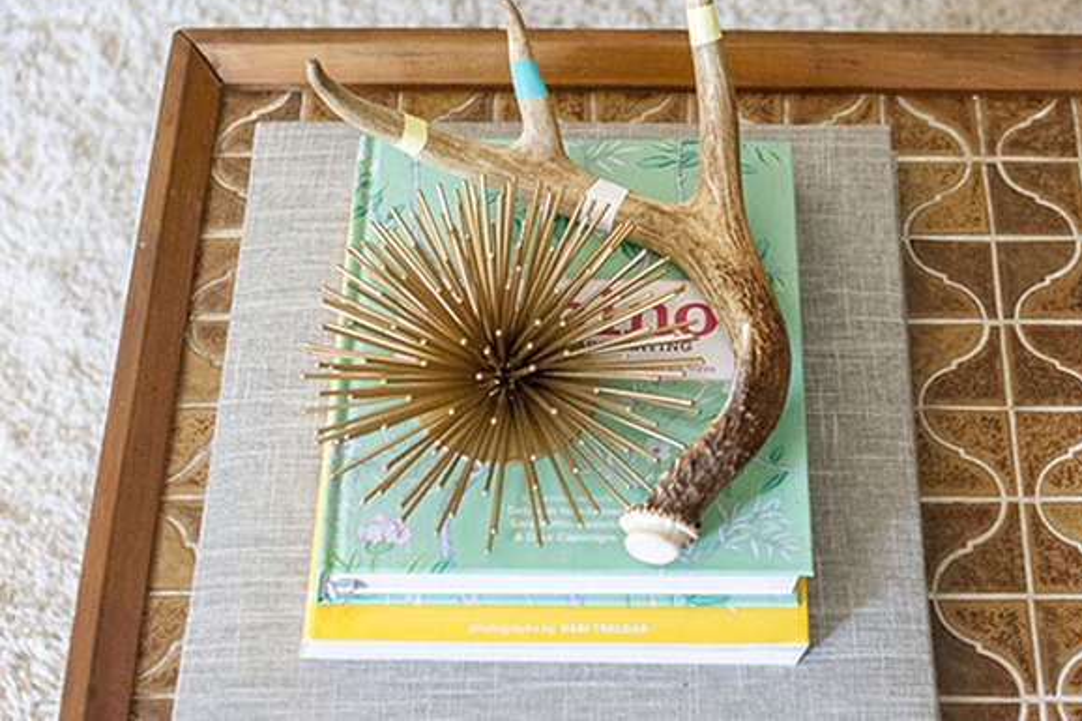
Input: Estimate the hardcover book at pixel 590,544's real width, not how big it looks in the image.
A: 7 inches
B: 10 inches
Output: B
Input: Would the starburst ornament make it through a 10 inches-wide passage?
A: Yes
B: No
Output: A
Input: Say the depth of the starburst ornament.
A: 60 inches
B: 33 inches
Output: B
